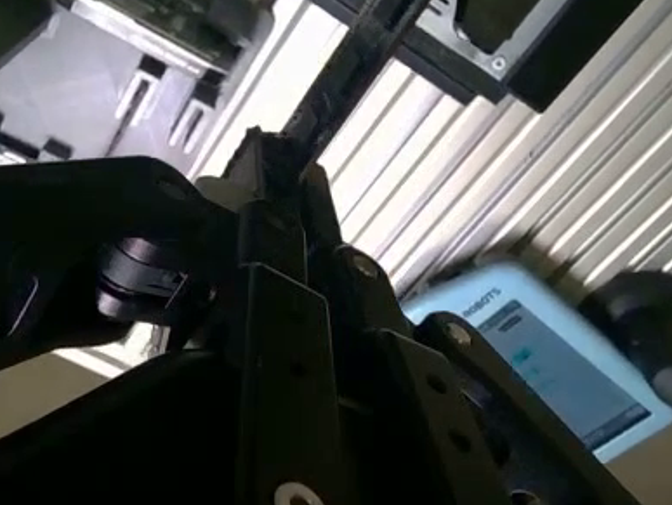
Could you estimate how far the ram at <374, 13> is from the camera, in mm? 147 mm
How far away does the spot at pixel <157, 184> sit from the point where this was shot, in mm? 107 mm
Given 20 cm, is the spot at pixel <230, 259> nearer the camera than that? yes
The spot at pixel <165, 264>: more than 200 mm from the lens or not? no
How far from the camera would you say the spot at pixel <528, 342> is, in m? 0.506 m
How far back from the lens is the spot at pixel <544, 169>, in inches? 18.3 in
